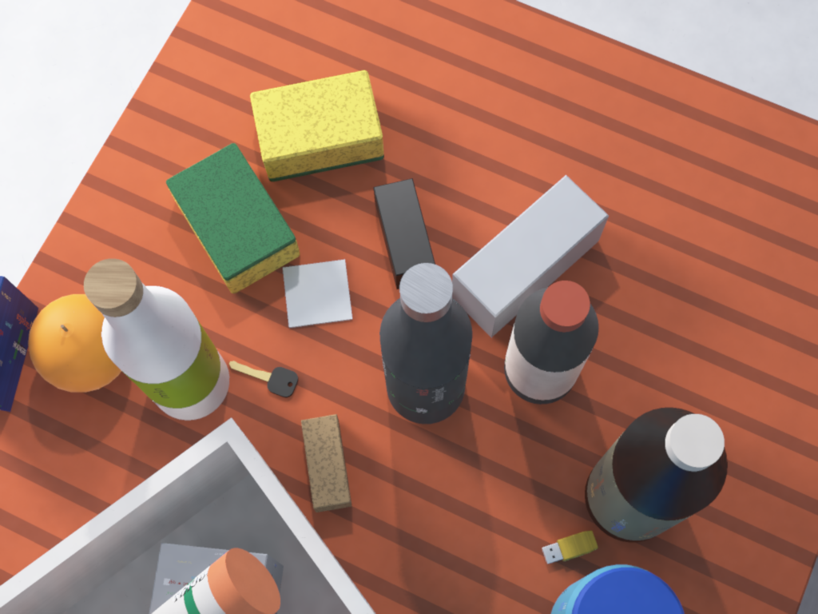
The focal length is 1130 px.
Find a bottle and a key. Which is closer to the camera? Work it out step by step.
Bottle: pixel (426, 347), depth ≈ 68.9 cm
Key: pixel (272, 379), depth ≈ 85.7 cm
Compare the depths: 68.9 < 85.7
Closer to the camera: bottle
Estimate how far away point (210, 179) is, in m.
0.87
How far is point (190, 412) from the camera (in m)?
0.83
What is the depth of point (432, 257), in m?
0.85
